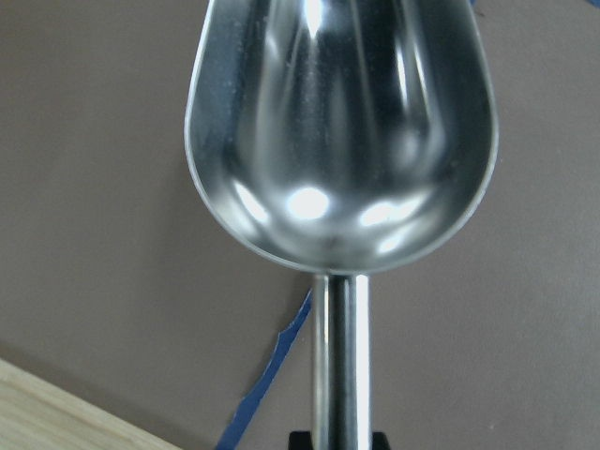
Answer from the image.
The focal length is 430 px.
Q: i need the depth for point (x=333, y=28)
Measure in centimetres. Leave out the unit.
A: 15.2
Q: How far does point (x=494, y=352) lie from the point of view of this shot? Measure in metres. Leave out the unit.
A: 0.240
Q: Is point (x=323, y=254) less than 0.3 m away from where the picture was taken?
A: Yep.
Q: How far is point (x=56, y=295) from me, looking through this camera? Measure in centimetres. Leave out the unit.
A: 25.9
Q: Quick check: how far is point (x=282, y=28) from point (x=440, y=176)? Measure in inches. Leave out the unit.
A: 3.0
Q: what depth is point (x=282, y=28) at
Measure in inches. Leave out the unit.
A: 6.0
